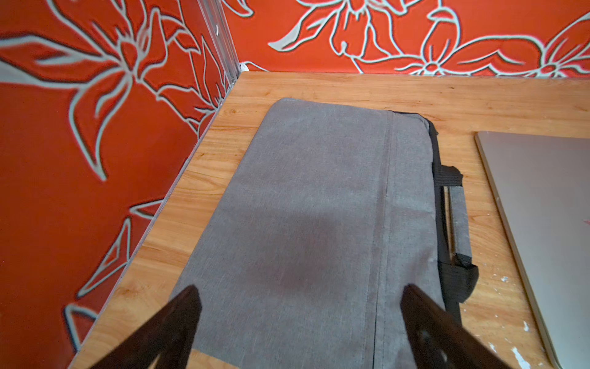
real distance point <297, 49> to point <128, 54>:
13.6 inches.
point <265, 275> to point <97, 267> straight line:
9.5 inches.
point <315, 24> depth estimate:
18.1 inches.
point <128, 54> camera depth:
11.9 inches.
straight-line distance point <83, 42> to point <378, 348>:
17.9 inches.
